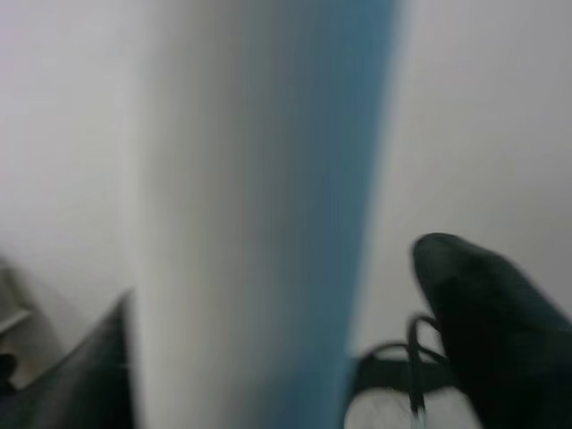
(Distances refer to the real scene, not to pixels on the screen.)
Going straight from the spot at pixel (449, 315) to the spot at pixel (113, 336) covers 72 mm.
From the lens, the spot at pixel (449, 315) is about 81 mm away.
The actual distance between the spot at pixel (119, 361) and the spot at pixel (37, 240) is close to 903 mm.
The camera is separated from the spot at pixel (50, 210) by 788 mm.
